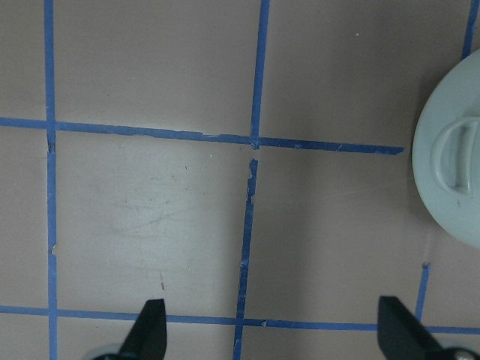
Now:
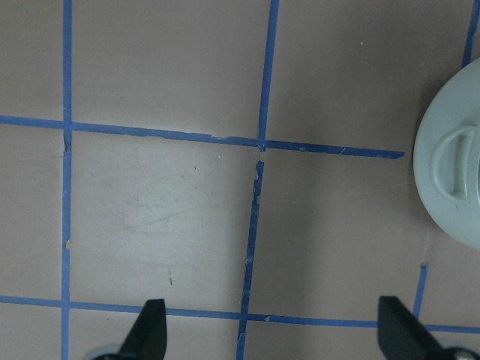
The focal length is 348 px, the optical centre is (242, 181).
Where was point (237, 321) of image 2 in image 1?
[233, 326]
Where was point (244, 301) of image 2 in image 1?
[239, 305]
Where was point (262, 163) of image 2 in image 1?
[255, 162]
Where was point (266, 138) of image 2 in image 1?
[260, 135]
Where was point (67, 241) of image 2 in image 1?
[53, 247]
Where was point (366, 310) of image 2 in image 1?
[366, 313]
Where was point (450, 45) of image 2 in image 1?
[448, 35]
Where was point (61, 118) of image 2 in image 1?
[44, 118]
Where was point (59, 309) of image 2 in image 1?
[46, 318]
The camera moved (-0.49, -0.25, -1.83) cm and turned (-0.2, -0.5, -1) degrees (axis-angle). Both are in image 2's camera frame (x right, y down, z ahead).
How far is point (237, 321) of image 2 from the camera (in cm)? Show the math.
Match in image 1: (233, 326)
Lens distortion: small
Corrected for the turn = (233, 326) rotated by (0.2, 0.5, 1) degrees = (234, 324)
Shift in x = 234 - 237 = -3 px, too small to triangulate
Depth ~ 47.7 cm
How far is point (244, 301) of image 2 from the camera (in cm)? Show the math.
Match in image 1: (239, 305)
Lens distortion: small
Corrected for the turn = (239, 305) rotated by (0.2, 0.5, 1) degrees = (240, 304)
Shift in x = 240 - 244 = -4 px, too small to triangulate
Depth ~ 47.2 cm
